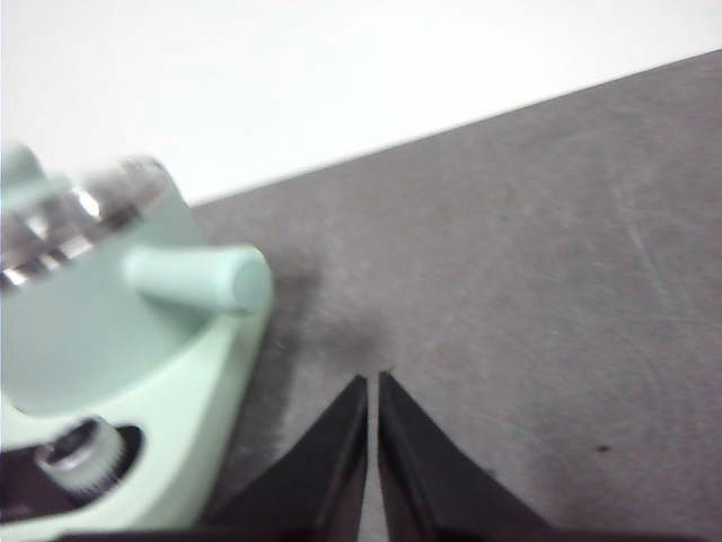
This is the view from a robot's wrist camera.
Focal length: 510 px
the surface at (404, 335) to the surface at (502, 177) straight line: 24.3 centimetres
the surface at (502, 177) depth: 51.5 centimetres
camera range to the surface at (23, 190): 28.8 centimetres
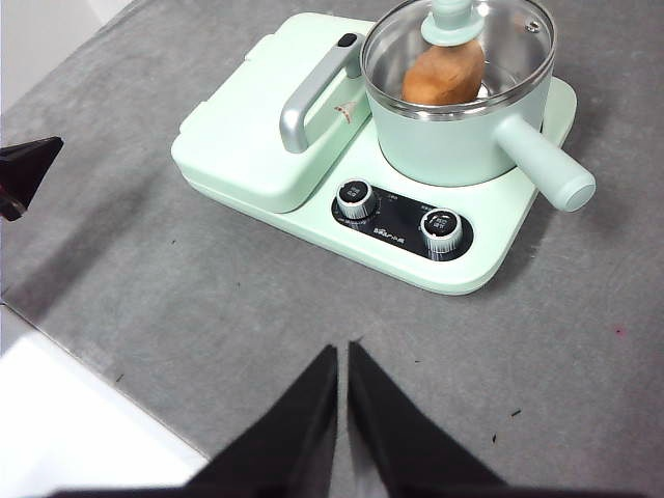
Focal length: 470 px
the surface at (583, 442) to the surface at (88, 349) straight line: 45.6 centimetres
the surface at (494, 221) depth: 39.3 centimetres
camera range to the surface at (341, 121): 45.8 centimetres
